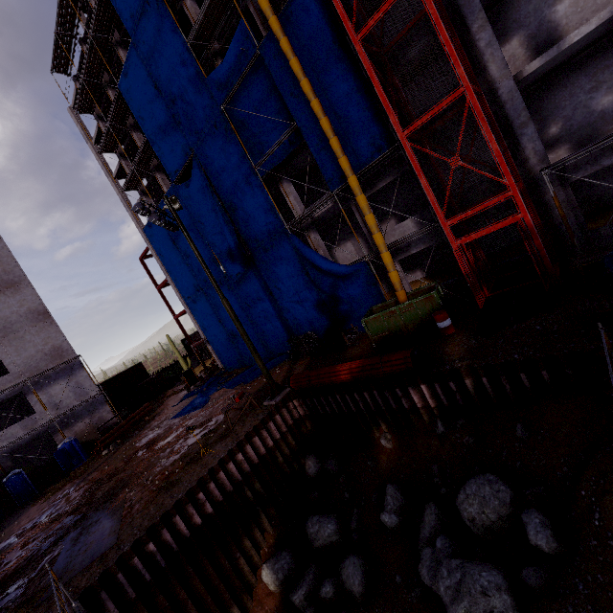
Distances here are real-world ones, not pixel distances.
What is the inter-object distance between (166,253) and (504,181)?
26808 mm

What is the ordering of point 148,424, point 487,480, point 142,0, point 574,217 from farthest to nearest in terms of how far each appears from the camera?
point 148,424 > point 142,0 > point 574,217 > point 487,480

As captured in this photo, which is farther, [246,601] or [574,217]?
[574,217]

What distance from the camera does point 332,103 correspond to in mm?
14492

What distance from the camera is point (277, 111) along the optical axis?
1686 cm

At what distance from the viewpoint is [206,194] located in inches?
852

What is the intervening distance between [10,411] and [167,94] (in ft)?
122

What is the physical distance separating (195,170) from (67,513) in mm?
21658

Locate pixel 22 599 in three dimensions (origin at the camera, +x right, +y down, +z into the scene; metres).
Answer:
(-9.53, 9.82, 10.29)

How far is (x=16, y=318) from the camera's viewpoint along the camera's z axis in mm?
27406

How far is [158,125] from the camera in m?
22.2

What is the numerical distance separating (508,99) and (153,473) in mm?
22567

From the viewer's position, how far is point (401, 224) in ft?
55.0

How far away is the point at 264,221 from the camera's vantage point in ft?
65.3

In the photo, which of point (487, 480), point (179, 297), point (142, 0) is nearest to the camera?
point (487, 480)

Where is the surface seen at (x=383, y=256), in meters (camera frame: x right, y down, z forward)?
(3.73, -2.43, 14.81)

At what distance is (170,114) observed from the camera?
69.2 feet

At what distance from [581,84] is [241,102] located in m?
16.7

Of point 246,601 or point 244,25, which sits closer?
point 246,601

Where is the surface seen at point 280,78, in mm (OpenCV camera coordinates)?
(-1331, -11547, 15492)

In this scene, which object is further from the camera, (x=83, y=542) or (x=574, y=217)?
(x=574, y=217)

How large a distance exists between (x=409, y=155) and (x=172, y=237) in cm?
2148

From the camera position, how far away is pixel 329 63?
45.6 ft
